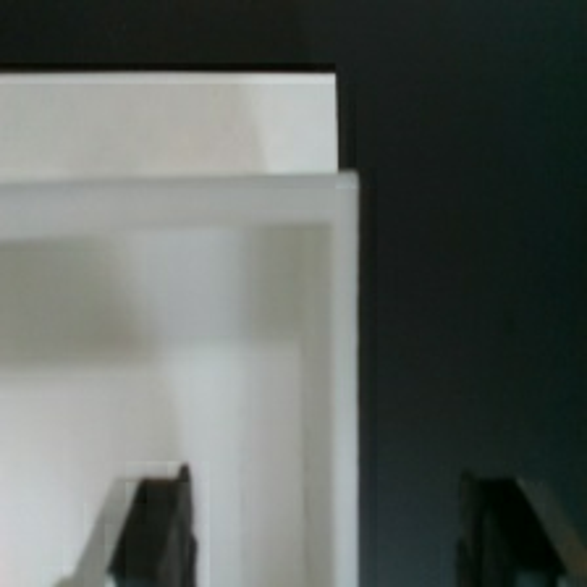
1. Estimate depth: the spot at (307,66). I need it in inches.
approximately 7.0 in
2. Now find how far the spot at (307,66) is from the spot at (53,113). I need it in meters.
approximately 0.097 m
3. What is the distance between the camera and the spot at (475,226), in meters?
approximately 0.200 m
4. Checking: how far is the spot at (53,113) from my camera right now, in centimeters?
approximately 13.5 cm
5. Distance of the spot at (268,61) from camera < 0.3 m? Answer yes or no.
yes
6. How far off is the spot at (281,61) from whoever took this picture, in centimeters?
approximately 17.6 cm
